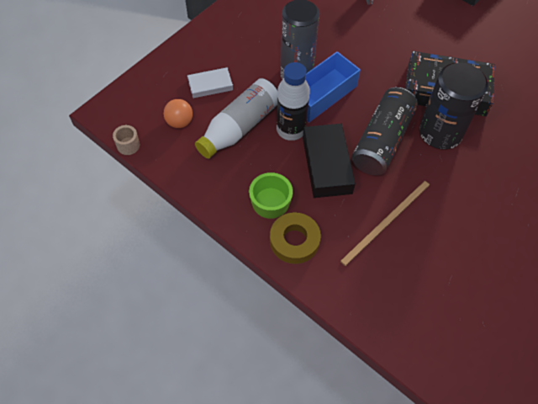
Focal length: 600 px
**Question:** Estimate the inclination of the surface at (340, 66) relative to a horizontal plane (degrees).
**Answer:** 90

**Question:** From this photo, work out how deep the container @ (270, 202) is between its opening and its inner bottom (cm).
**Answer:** 2.9

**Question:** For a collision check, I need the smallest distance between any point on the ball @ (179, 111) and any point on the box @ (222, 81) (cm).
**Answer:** 2.9

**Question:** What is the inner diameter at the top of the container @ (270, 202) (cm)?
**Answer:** 5.0

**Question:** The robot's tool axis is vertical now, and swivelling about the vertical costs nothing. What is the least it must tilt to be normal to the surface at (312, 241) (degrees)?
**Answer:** 0

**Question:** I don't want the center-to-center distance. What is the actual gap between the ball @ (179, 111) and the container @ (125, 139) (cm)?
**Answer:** 4.7

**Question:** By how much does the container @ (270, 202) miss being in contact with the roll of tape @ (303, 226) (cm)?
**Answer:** 0.6

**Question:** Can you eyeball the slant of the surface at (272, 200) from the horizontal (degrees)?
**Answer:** 0

